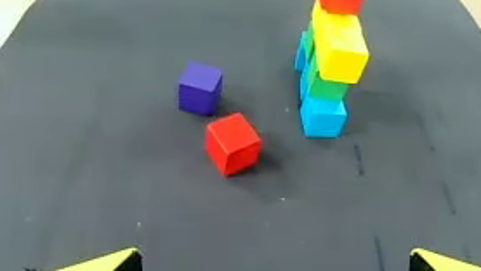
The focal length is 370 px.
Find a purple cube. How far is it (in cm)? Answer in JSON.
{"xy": [198, 87], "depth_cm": 28.8}
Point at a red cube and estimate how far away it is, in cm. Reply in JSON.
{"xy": [233, 143], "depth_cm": 26.1}
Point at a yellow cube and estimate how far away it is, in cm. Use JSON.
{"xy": [337, 33], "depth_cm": 27.4}
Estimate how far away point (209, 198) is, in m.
0.260
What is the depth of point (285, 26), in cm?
42.5
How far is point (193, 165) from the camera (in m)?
0.275
